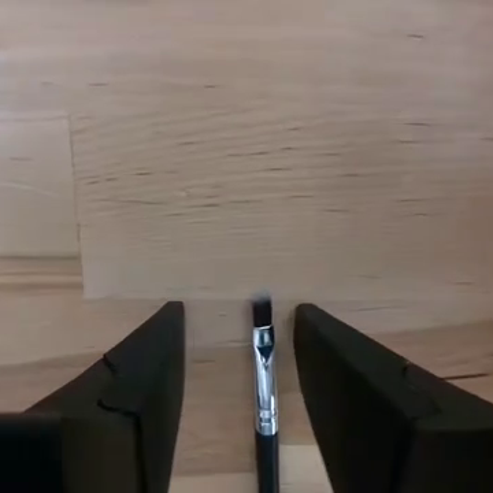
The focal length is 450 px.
To line the hand up with the thin brush at pixel [262, 390], how far left or right, and how far up or down? No need to be exact. Don't use digits.
Answer: One centimetre right / two centimetres down
